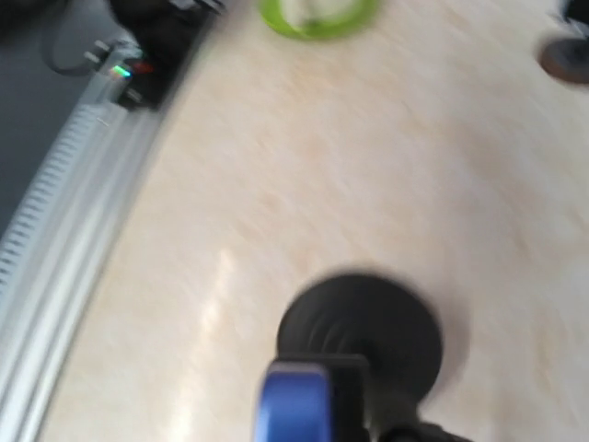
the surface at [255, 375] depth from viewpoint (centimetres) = 34.1
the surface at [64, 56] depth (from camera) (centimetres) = 61.5
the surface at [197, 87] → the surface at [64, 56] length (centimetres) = 24.7
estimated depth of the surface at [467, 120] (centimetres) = 43.9
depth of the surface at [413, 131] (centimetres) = 44.1
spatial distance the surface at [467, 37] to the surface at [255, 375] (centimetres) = 43.6
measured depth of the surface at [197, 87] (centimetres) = 52.8
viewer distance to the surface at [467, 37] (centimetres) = 50.6
